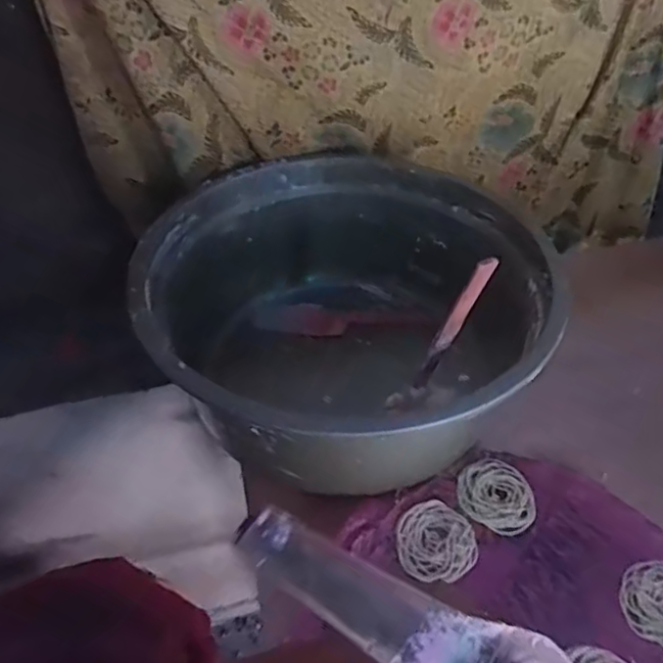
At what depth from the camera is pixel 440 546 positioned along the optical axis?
58.7cm

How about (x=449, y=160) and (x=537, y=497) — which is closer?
(x=537, y=497)

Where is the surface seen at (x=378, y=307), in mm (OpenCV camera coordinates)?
(63, -32, 835)

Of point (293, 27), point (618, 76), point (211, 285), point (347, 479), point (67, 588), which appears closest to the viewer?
point (347, 479)

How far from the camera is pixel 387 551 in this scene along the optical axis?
0.583 meters

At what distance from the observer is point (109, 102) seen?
68.9 cm

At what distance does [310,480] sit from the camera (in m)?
0.575

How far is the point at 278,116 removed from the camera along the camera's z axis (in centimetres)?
72.7

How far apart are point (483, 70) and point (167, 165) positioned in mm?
401

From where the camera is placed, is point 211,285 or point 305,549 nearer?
point 305,549

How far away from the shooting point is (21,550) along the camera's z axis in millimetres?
1152

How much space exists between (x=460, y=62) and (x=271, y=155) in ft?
0.831

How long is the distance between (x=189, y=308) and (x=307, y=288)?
16.9cm

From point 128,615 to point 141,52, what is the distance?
0.797 m

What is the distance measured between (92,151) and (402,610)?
62.3cm

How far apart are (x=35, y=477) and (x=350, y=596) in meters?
0.948

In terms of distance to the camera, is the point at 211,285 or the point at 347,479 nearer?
the point at 347,479

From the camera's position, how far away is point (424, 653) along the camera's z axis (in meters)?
0.259

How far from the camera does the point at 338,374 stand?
0.758 meters

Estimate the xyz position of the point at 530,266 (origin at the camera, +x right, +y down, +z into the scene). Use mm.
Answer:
(210, -69, 658)

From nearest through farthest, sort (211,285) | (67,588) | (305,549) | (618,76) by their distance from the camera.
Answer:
(305,549)
(211,285)
(618,76)
(67,588)

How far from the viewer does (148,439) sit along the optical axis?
3.471ft

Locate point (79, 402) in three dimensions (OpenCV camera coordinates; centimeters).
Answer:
(-38.2, 10.6, 96.6)
